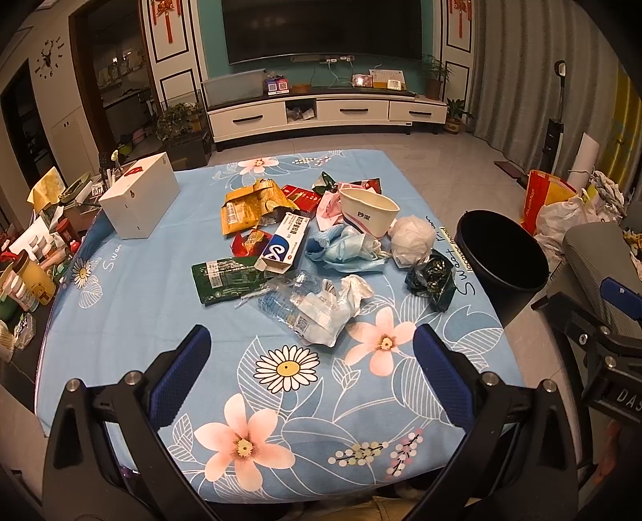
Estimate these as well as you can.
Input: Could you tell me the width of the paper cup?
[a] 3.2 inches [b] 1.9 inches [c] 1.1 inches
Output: [a]
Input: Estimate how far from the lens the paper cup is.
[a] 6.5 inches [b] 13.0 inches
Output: [b]
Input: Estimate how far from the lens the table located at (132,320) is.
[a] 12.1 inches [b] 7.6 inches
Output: [a]
